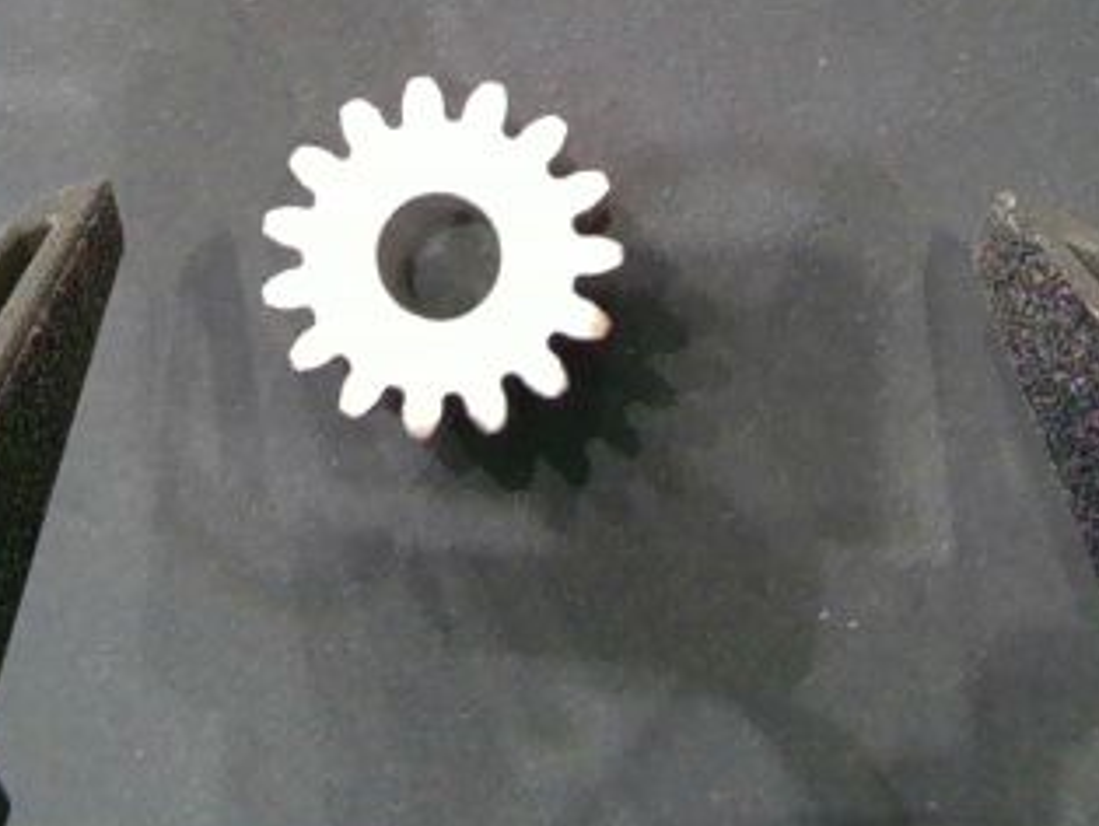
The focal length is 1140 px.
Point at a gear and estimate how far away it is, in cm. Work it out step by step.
Position in the image: (442, 155)
Edges: (302, 259), (621, 259)
Size in the image = 621 − 302 = 319 px
True size ≈ 3.7 cm
Depth = focal length × true size ÷ size in the image = 1140 × 3.7 ÷ 319 = 13.2 cm
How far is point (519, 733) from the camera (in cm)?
15.0
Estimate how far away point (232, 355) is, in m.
0.157
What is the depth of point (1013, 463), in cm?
14.6
